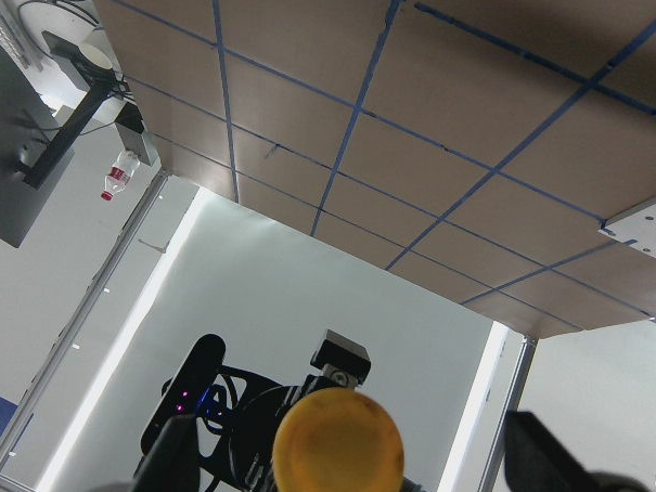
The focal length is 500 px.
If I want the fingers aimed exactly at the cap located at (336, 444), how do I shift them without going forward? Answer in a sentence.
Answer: To aim the arm at the cap located at (336, 444), jog it 0.4 centimetres to the left and 0.6 centimetres down.
